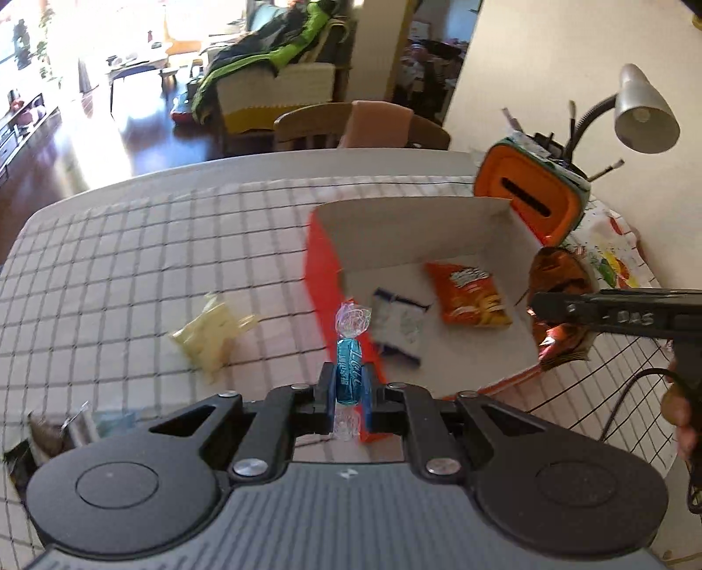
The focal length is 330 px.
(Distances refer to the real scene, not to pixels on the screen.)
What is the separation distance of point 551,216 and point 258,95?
5.551 ft

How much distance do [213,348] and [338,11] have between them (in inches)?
86.29

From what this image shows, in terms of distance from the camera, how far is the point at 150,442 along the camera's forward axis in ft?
0.20

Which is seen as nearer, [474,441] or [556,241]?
[474,441]

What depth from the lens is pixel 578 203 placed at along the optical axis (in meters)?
0.40

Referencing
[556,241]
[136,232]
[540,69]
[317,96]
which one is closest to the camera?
[136,232]

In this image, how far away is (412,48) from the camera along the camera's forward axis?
282.5cm

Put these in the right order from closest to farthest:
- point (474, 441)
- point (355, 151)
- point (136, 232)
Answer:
point (474, 441) < point (136, 232) < point (355, 151)

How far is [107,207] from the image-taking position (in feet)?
1.38

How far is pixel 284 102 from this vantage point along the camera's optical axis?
5.411 feet

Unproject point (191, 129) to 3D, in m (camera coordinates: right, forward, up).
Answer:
(-1.224, 2.143, 1.275)

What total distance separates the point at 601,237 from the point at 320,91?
1706 millimetres

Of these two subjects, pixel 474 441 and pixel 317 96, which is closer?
pixel 474 441

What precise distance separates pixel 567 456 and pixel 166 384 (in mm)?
329

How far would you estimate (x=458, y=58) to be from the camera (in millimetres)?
2762

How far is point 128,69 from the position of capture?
200.4 centimetres

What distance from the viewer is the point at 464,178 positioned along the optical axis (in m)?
0.62

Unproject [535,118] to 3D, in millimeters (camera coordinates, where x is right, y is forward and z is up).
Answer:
(575, 783, 530)

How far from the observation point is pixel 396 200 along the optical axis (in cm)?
34.2

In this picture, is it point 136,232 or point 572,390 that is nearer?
point 572,390

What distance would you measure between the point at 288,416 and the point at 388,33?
226.4cm

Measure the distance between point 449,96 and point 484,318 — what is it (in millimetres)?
3223

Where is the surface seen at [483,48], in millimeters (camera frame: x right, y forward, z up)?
(476, 850, 856)
